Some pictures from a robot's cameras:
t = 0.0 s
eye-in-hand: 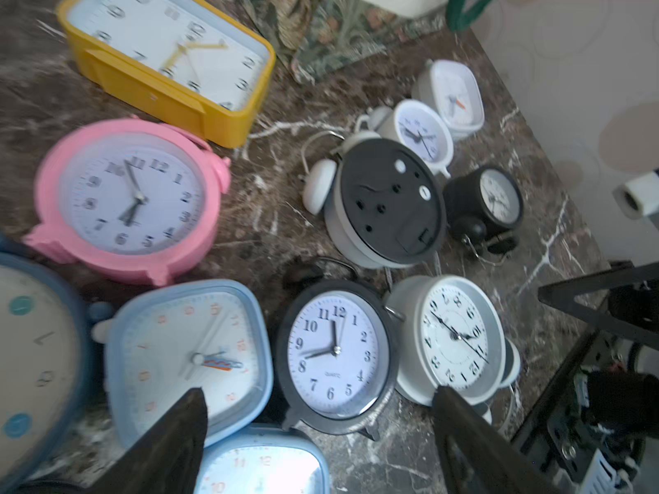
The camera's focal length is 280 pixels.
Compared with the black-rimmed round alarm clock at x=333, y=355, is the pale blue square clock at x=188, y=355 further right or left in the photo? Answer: left
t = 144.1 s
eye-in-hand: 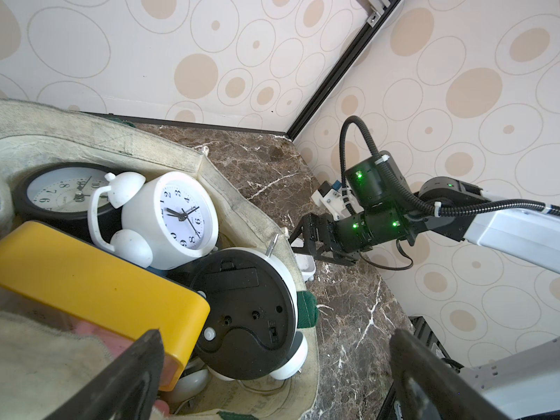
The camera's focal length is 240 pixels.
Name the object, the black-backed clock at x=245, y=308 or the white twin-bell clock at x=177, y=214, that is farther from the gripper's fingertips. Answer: the white twin-bell clock
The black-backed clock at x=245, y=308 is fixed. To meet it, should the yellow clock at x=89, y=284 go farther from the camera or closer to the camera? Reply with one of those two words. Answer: farther
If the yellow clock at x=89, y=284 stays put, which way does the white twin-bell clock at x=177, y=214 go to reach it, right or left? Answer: left
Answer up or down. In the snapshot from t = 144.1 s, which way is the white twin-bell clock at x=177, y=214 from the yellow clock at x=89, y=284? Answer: up
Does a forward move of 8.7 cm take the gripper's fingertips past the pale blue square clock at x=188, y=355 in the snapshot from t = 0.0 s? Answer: yes
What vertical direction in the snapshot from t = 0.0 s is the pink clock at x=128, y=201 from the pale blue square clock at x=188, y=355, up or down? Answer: up
